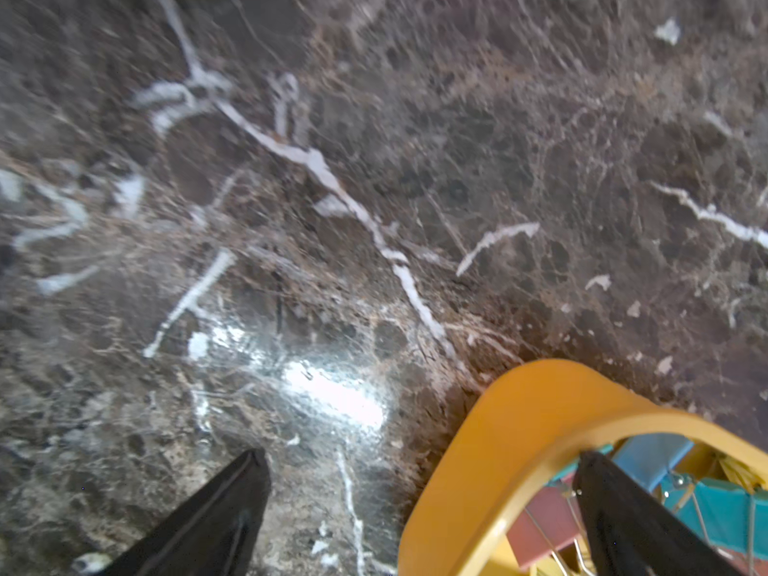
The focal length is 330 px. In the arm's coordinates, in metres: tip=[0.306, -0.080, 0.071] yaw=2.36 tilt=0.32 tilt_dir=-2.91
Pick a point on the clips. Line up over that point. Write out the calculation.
Clips: at (733, 517)
Spot straight below the gripper: (399, 373)
Error right in the image ≈ 0.150 m
Error up in the image ≈ -0.062 m
Image right, in the arm's axes = (cos(yaw), sin(yaw)) = (cos(2.36), sin(2.36)) = (-0.710, 0.704)
Image up, in the arm's axes = (-sin(yaw), cos(yaw)) = (-0.704, -0.710)
Move = error right × image right + error up × image up = 0.150 × (-0.710, 0.704) + (-0.062) × (-0.704, -0.710) = (-0.063, 0.150) m
Target = tip + move = (0.306, -0.080) + (-0.063, 0.150) = (0.243, 0.070) m
Length of the move = √((-0.063)² + 0.150²) = 0.163 m
Lined up to begin with (within 0.02 m)? 0.163 ≥ 0.02, so no
